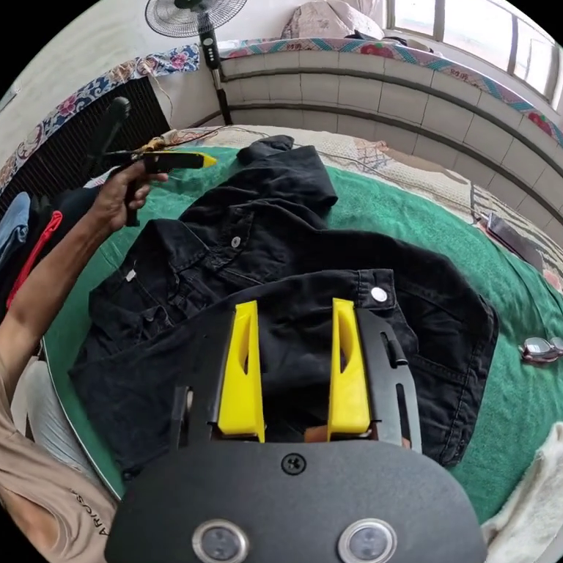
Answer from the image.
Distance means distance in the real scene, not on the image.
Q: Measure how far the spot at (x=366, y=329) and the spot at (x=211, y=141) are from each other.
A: 81.8 cm
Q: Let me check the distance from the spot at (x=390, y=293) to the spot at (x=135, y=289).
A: 40.5 cm
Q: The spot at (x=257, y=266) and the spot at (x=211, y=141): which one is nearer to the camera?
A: the spot at (x=257, y=266)
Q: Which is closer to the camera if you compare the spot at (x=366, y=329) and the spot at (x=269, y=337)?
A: the spot at (x=366, y=329)
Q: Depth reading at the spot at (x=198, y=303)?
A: 28.4 cm
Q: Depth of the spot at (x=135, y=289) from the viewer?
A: 32.3 cm
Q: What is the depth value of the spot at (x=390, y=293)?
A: 20.9 cm
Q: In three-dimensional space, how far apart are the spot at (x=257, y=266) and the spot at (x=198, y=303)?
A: 10.1 cm
